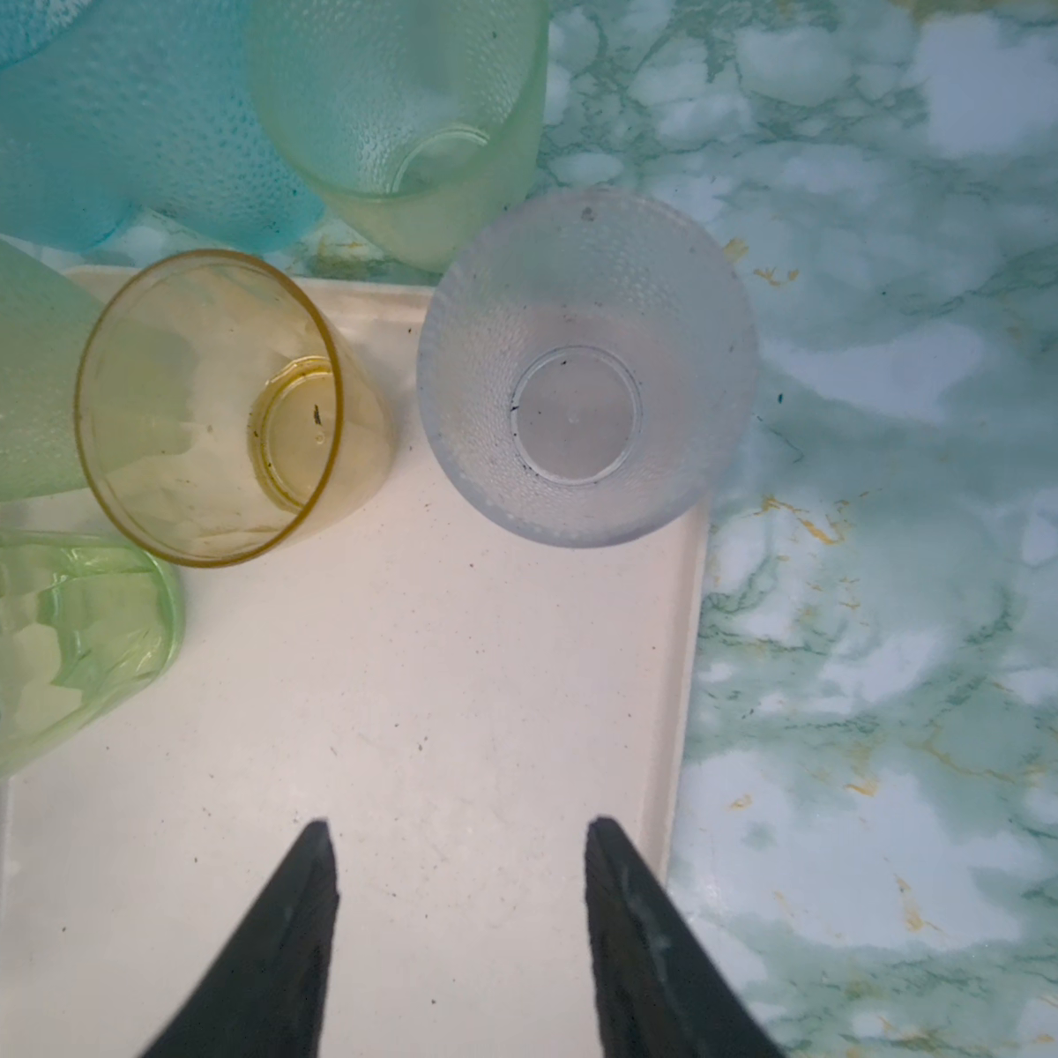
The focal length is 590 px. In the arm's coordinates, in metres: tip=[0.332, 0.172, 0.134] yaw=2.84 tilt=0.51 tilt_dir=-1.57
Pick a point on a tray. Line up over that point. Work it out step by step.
Tray: pixel (430, 681)
Where the gripper would land: (502, 670)
Offset right in the image ≈ -0.027 m
Offset up in the image ≈ -0.005 m
Image right, in the arm's axes = (cos(yaw), sin(yaw)) = (cos(2.84), sin(2.84)) = (-0.955, 0.297)
Image up, in the arm's axes = (-sin(yaw), cos(yaw)) = (-0.297, -0.955)
Move = offset right * image right + offset up * image up = -0.027 * (-0.955, 0.297) + (-0.005) * (-0.297, -0.955) = (0.027, -0.003) m
Goal = tip + move = (0.332, 0.172) + (0.027, -0.003) = (0.359, 0.169) m
Length of the move = sqrt(0.027^2 + (-0.003)^2) = 0.027 m
Lined up already (within 0.02 m)? 0.027 >= 0.02, so no
